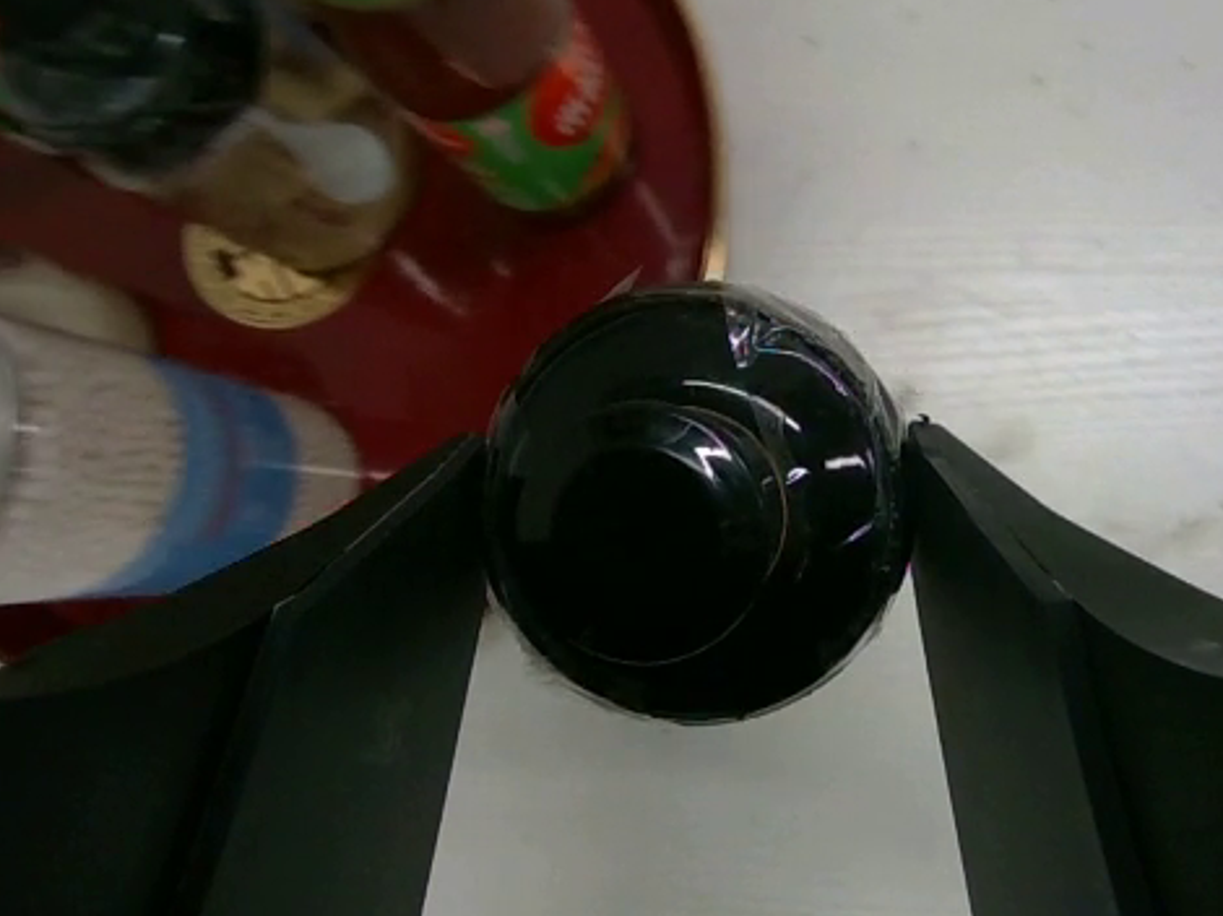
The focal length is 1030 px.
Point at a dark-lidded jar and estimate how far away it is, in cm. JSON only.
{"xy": [703, 545], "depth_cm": 11.6}
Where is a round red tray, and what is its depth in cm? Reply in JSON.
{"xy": [407, 352], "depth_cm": 32.3}
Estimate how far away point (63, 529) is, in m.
0.198
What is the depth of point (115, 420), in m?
0.210
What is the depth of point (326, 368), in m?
0.325
